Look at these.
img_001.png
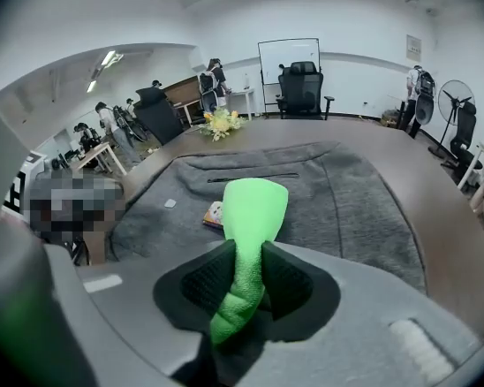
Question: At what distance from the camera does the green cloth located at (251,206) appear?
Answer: about 117 millimetres

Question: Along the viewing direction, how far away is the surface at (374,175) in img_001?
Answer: about 119 millimetres

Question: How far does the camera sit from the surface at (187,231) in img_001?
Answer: about 205 millimetres

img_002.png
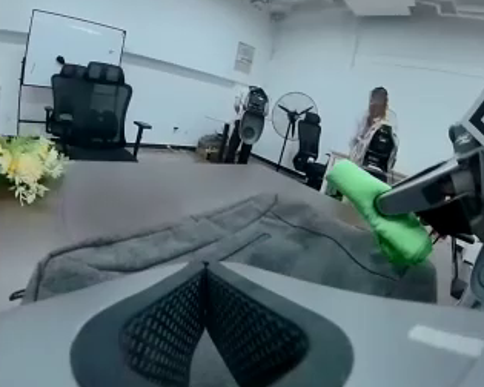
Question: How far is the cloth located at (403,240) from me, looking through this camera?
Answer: about 239 millimetres

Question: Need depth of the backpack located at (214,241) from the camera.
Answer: about 316 millimetres

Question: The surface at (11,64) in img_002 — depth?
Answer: about 1694 millimetres

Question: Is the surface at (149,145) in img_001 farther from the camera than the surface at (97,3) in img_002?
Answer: yes

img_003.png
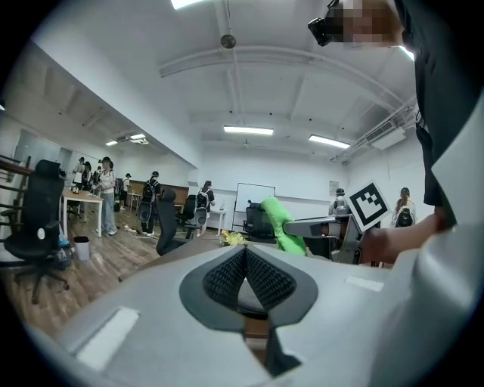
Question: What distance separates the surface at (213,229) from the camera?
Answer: about 3714 millimetres

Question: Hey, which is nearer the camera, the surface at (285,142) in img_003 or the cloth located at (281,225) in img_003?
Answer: the cloth located at (281,225) in img_003

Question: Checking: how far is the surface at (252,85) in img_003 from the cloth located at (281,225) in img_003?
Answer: about 2772 millimetres

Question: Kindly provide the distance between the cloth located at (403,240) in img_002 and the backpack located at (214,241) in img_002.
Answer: about 228 millimetres

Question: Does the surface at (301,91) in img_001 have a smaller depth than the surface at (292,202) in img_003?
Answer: yes

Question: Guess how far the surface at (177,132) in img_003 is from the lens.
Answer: about 2432 millimetres

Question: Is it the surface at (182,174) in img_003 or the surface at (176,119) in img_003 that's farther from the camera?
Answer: the surface at (182,174) in img_003

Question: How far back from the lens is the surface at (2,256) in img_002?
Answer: about 204 millimetres

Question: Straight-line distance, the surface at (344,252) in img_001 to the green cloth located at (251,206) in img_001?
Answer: about 100 millimetres

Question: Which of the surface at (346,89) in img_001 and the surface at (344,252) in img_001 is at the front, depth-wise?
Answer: the surface at (344,252) in img_001

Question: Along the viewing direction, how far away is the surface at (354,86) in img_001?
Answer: about 1753 millimetres

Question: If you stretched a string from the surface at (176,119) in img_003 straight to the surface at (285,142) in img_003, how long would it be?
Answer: about 3236 millimetres

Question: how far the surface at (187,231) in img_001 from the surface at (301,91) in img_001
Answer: about 1958 millimetres

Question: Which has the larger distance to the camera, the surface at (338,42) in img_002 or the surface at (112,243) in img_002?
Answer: the surface at (338,42) in img_002

